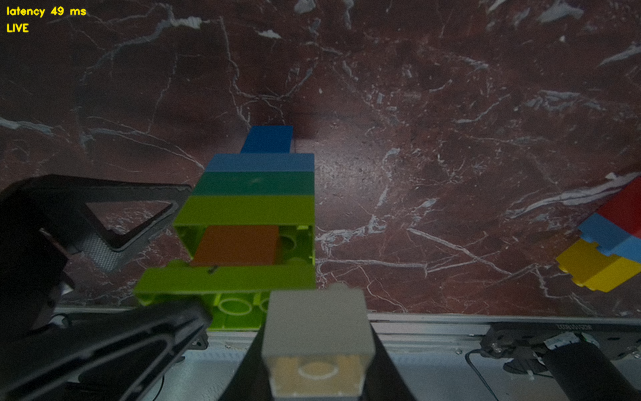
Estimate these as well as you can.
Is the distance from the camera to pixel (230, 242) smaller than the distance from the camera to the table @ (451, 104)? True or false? True
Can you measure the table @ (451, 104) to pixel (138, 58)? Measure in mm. 229 mm
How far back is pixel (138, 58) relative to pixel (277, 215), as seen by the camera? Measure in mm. 55 mm
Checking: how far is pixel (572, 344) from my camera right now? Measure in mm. 321 mm
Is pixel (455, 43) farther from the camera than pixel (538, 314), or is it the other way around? Pixel (538, 314)
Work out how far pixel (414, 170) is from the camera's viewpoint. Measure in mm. 197 mm
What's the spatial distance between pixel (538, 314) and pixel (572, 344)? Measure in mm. 88 mm
